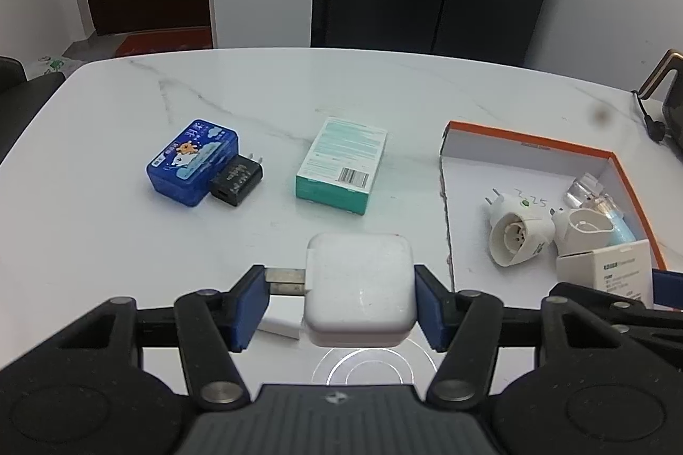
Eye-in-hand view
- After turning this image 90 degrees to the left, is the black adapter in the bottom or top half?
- Bottom.
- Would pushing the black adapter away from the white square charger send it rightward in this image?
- No.
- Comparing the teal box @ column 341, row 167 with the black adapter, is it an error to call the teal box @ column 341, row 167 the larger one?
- No.
